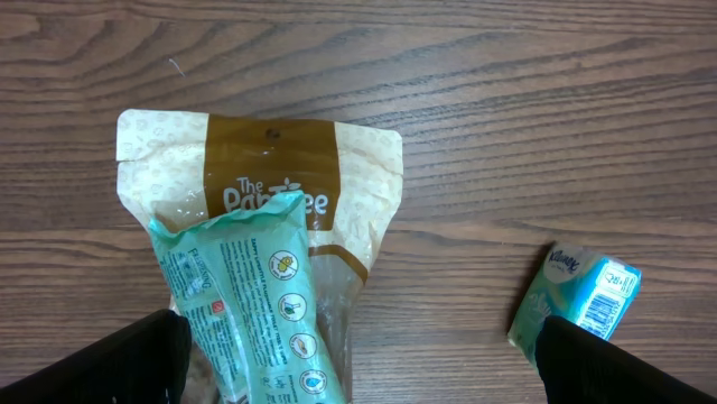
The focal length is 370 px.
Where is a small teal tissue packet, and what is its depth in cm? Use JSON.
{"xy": [577, 294], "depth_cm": 19.6}
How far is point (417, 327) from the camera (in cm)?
24.0
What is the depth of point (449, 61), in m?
0.23
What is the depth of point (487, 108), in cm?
23.1
